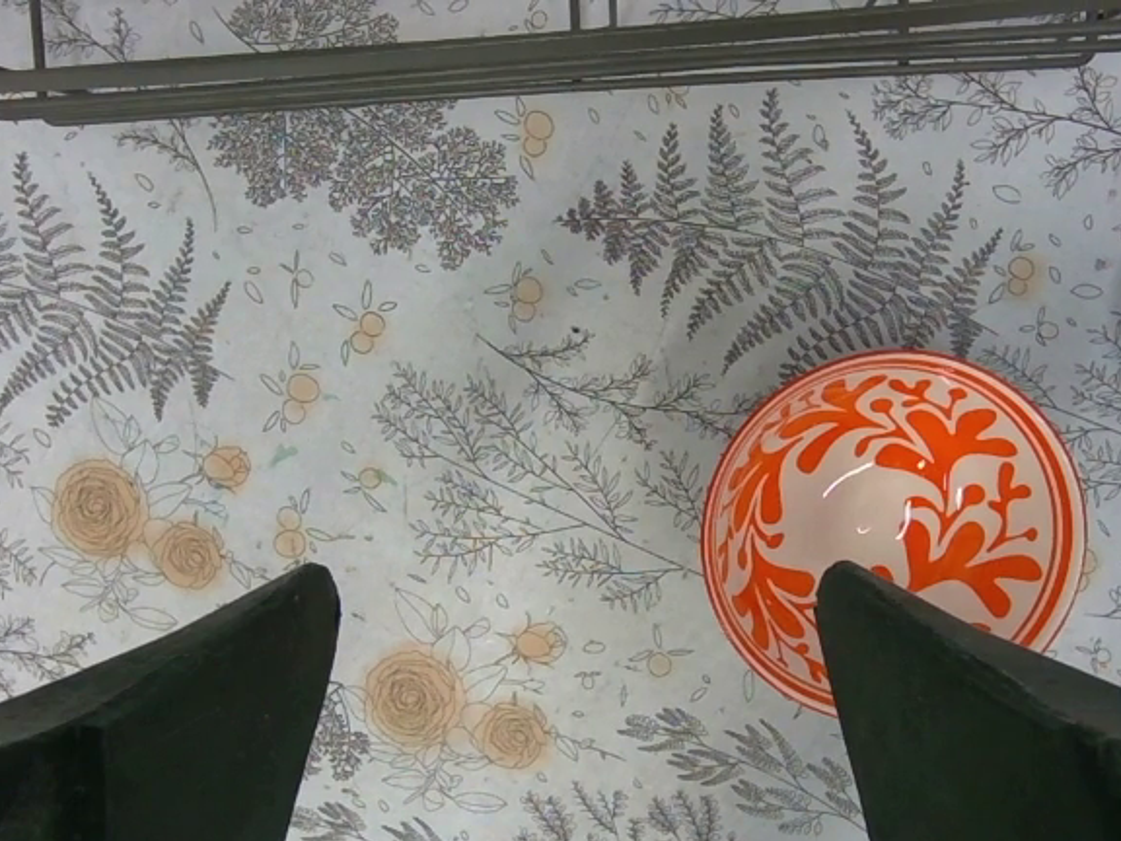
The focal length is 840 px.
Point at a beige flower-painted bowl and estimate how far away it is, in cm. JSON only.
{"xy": [896, 468], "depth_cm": 29.5}
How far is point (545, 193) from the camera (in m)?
0.311
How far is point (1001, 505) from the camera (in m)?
0.278
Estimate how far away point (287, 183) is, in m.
0.318
